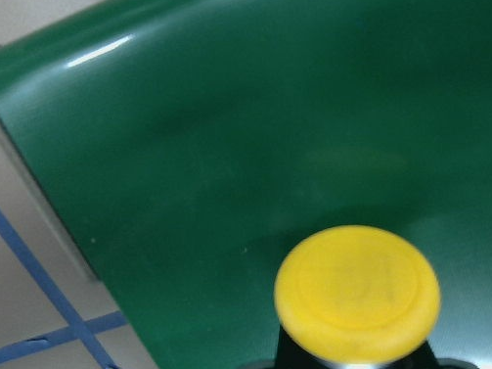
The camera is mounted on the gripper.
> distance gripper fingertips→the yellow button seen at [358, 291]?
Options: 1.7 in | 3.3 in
1.7 in
